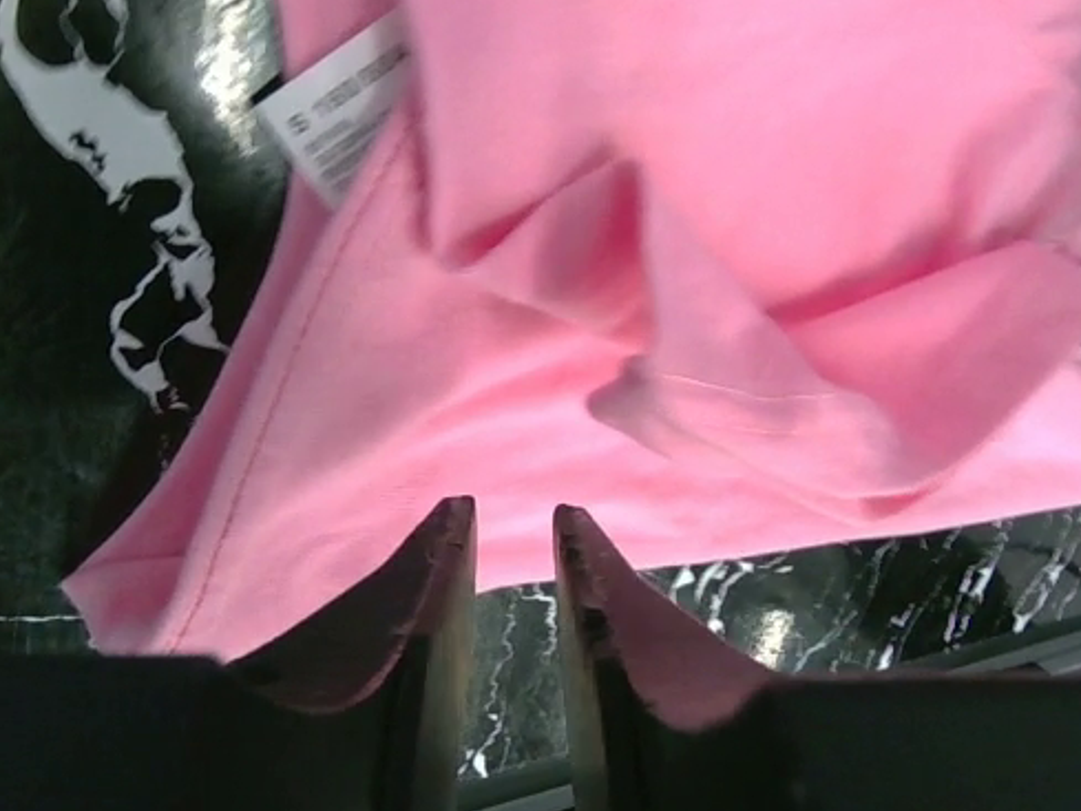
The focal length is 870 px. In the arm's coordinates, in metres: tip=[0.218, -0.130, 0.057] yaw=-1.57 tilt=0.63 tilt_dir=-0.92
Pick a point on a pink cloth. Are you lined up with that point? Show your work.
Pink cloth: at (662, 312)
Where the gripper would land if it went straight down: (427, 434)
Gap right in the picture ~ 0.028 m
Gap up in the picture ~ 0.034 m
Picture right, in the arm's axes = (cos(yaw), sin(yaw)) = (cos(-1.57), sin(-1.57)) = (0.001, -1.000)
Picture up, in the arm's axes = (-sin(yaw), cos(yaw)) = (1.000, 0.001)
Move = gap right * picture right + gap up * picture up = 0.028 * (0.001, -1.000) + 0.034 * (1.000, 0.001) = (0.034, -0.028) m
Goal = tip + move = (0.218, -0.130) + (0.034, -0.028) = (0.252, -0.158) m
Distance to move = sqrt(0.034**2 + (-0.028)**2) = 0.044 m
Lined up (within 0.02 m)? 0.044 >= 0.02, so no
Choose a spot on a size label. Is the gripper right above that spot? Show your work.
Size label: at (328, 113)
Where the gripper would land if it went straight down: (427, 434)
Gap right in the picture ~ -0.014 m
Gap up in the picture ~ 0.064 m
Picture right, in the arm's axes = (cos(yaw), sin(yaw)) = (cos(-1.57), sin(-1.57)) = (0.001, -1.000)
Picture up, in the arm's axes = (-sin(yaw), cos(yaw)) = (1.000, 0.001)
Move = gap right * picture right + gap up * picture up = -0.014 * (0.001, -1.000) + 0.064 * (1.000, 0.001) = (0.064, 0.014) m
Goal = tip + move = (0.218, -0.130) + (0.064, 0.014) = (0.282, -0.116) m
Distance to move = sqrt(0.064**2 + 0.014**2) = 0.066 m
Lined up (within 0.02 m)? 0.066 >= 0.02, so no
